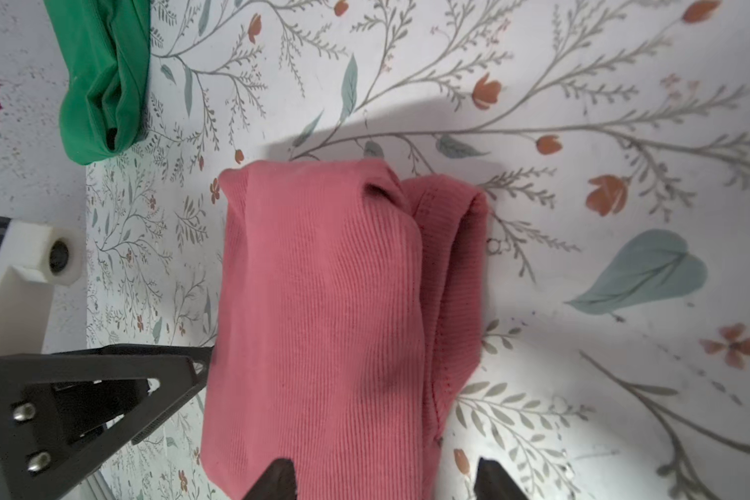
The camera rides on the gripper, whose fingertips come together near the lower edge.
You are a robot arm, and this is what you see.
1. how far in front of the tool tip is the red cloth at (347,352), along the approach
1.4 in.
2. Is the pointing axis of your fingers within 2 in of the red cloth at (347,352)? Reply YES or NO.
YES.
